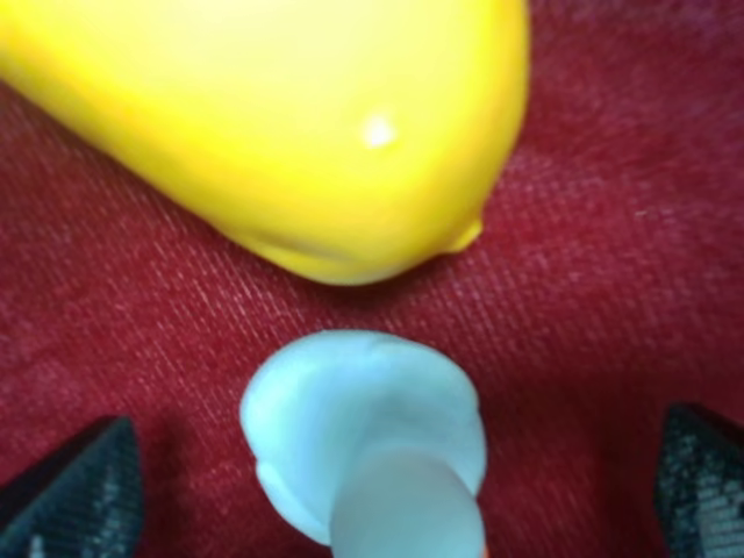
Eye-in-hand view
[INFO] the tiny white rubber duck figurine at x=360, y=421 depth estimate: 12.8 centimeters.
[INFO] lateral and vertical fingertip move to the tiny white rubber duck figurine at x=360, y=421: 0.6 centimeters to the left and 0.2 centimeters up.
